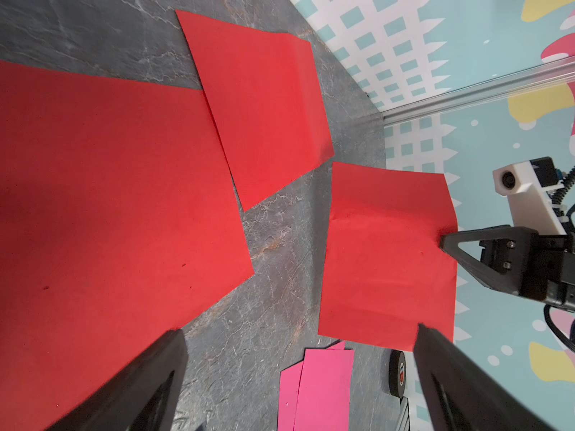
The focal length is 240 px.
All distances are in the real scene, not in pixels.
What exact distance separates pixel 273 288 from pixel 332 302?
82 mm

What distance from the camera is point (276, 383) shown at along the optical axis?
0.24 metres

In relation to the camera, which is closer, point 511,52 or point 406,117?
point 511,52

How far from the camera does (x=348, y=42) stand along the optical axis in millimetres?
415

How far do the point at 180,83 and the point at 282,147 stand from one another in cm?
11.6

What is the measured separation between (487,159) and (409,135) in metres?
0.19

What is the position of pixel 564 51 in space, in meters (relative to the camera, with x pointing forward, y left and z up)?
(0.438, -0.539, 0.299)

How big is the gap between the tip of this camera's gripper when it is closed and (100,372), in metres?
0.11

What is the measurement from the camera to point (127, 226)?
14.3 centimetres

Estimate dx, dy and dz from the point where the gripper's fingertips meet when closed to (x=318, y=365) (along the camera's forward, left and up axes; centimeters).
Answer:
(20.3, -3.5, -12.4)

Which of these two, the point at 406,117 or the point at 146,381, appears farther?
the point at 406,117

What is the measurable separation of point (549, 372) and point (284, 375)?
0.62 meters

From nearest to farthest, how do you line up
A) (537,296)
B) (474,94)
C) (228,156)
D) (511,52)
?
(228,156) → (537,296) → (511,52) → (474,94)

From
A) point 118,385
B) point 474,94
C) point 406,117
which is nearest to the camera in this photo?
point 118,385

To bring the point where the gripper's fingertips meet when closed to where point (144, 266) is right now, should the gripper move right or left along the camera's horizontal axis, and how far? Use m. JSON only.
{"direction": "left", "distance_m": 0.090}

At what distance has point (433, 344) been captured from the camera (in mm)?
82

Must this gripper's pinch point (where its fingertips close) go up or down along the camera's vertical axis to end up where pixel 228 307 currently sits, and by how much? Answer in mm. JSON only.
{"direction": "down", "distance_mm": 21}

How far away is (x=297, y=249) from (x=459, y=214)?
0.52 metres

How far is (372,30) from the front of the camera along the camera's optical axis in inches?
15.35

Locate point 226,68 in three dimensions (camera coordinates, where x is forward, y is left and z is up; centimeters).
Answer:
(20.5, 5.2, 11.8)

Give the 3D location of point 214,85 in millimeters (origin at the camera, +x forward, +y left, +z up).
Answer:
(195, 59, 99)

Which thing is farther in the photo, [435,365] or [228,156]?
[228,156]

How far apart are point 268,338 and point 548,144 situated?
68.3 centimetres

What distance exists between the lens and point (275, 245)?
247mm

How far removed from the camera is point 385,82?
533 mm

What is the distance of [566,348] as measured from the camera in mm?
472

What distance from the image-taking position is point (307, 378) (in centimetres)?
28.1
